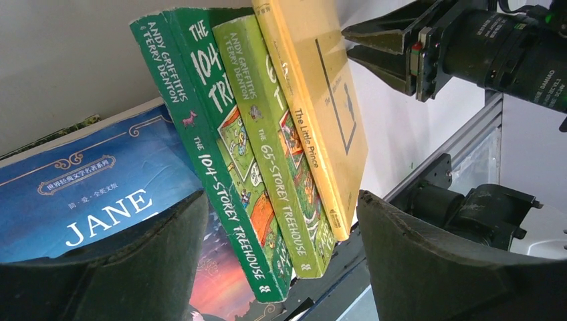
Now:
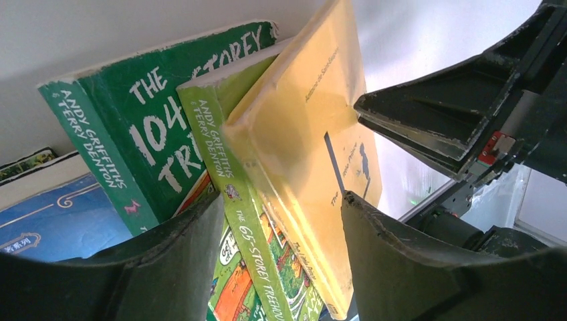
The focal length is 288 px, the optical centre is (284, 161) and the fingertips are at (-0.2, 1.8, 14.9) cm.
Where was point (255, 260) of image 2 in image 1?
[275, 180]
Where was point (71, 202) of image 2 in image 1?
[138, 132]
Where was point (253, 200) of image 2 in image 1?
[273, 116]
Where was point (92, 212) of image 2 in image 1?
[153, 143]
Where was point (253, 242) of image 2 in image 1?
[273, 160]
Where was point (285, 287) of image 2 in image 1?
[302, 205]
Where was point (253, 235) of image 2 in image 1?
[273, 152]
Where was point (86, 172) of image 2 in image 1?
[148, 109]
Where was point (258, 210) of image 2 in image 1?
[276, 125]
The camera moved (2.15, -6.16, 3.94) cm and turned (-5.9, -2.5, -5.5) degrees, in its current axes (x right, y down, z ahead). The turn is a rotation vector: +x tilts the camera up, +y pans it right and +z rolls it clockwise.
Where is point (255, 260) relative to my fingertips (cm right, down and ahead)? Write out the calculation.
Same point in image 1: (275, 180)
Lens distortion: small
With the camera's turn undone = (275, 180) rotated by (5.9, 2.5, 5.5) degrees = (287, 150)
Shift in y = 150 - 260 = -110 px
Pixels from centre = 150 - 161 = -11 px
Depth = (focal length * move down - pixels from centre * move ahead) / shift = (288 * (-6.16) - (-11) * 3.94) / (-110) = (-1774.08 - (-43.34)) / (-110) = -1730.74 / (-110) = 15.7 cm
Right of the camera = (x - centre x) * depth / focal length = (255 - 284) * 15.7 / 288 = -1.6 cm
Down from the camera = (y - centre y) * depth / focal length = (260 - 161) * 15.7 / 288 = 5.4 cm
From the fingertips = (right, down, depth) - fingertips = (-1.6, 5.4, 15.7) - (-0.2, 1.8, 14.9) = (-1.4, 3.6, 0.8) cm
Between the fingers? no
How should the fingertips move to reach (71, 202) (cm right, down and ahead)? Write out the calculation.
Same point in image 1: (138, 132)
Lens distortion: small
With the camera's turn undone = (138, 132) rotated by (5.9, 2.5, 5.5) degrees = (156, 89)
Shift in y = 89 - 202 = -113 px
Pixels from centre = 89 - 161 = -72 px
Depth = (focal length * move down - pixels from centre * move ahead) / shift = (288 * (-6.16) - (-72) * 3.94) / (-113) = (-1774.08 - (-283.68)) / (-113) = -1490.4 / (-113) = 13.2 cm
Right of the camera = (x - centre x) * depth / focal length = (71 - 284) * 13.2 / 288 = -9.8 cm
Down from the camera = (y - centre y) * depth / focal length = (202 - 161) * 13.2 / 288 = 1.9 cm
From the fingertips = (right, down, depth) - fingertips = (-9.8, 1.9, 13.2) - (-0.2, 1.8, 14.9) = (-9.6, 0.1, -1.7) cm
Between the fingers? no
